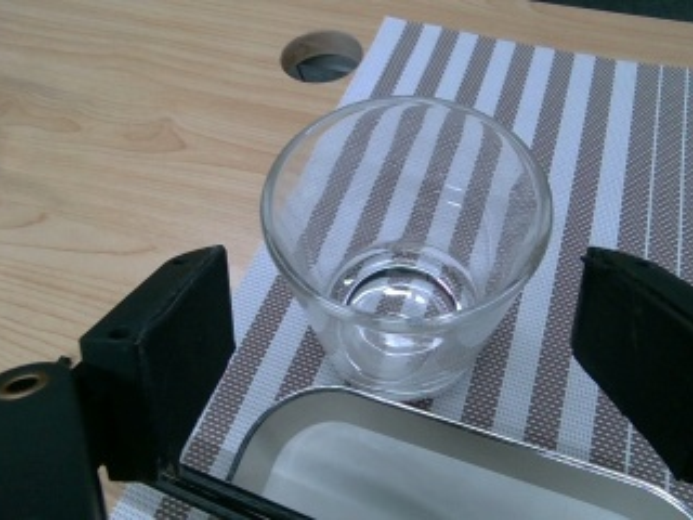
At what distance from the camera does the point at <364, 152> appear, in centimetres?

14.6 cm from the camera.

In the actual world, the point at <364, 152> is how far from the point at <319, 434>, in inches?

Roughly 3.9 in in a straight line.

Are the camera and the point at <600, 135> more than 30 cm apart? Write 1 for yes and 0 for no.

0

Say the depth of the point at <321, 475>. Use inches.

It's roughly 6.4 in from the lens.

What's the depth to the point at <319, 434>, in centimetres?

17.0 cm, roughly.

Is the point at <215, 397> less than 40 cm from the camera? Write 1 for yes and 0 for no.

1

